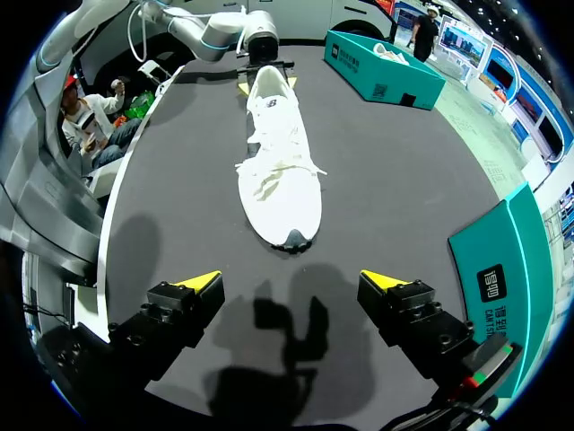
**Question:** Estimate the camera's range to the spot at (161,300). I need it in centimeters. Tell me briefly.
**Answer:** It's about 6.2 centimeters away.

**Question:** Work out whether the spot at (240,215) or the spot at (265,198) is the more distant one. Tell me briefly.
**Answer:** It's the spot at (240,215).

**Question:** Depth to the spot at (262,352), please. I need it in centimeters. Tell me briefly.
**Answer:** Estimated at 17.8 centimeters.

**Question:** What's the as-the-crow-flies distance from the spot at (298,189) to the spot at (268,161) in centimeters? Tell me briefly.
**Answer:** They're about 4.5 centimeters apart.

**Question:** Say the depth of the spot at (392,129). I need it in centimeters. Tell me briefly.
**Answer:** 37.8 centimeters from the camera.

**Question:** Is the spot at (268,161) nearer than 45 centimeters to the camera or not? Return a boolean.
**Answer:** True

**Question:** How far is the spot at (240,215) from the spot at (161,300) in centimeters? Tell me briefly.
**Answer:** Roughly 20.7 centimeters.

